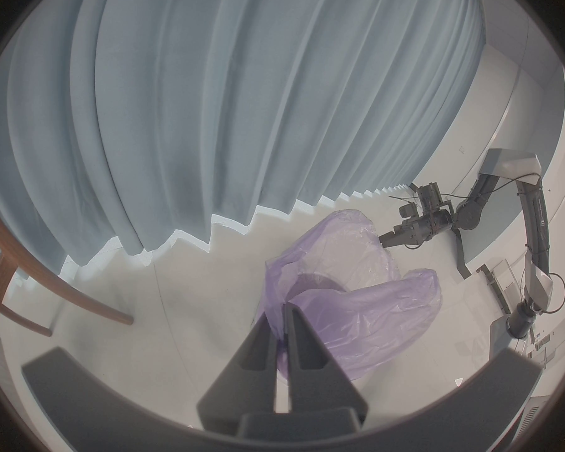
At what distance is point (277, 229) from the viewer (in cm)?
71.2

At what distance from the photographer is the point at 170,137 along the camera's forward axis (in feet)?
0.966

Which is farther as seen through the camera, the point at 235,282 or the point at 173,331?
the point at 235,282

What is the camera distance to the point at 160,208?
388mm

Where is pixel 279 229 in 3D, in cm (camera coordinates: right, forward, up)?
(-1.1, 71.7, -1.6)

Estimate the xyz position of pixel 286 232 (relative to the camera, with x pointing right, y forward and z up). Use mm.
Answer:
(19, 720, -29)

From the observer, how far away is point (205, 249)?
0.539 metres

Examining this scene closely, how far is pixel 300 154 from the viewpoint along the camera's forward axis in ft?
1.779

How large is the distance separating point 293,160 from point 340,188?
43.5 centimetres

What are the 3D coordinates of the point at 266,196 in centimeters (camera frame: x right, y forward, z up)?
(-6.9, 68.9, 12.6)

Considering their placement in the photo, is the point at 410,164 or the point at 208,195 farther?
the point at 410,164

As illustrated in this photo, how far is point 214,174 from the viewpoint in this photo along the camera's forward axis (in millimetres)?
489

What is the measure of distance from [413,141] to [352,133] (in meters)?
0.986

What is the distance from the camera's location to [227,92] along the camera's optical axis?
318 mm

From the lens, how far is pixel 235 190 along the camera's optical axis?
1.729 ft

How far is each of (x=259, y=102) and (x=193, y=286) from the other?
0.545 m

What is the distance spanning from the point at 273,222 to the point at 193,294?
0.437m

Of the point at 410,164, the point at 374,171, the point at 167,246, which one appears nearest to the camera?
the point at 167,246

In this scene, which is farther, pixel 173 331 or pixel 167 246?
pixel 167 246

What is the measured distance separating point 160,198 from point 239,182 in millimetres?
243

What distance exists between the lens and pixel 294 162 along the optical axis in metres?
0.566

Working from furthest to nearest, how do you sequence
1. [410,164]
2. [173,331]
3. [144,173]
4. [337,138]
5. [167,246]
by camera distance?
[410,164] > [337,138] > [167,246] > [173,331] > [144,173]

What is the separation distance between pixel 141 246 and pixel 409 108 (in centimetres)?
141.1
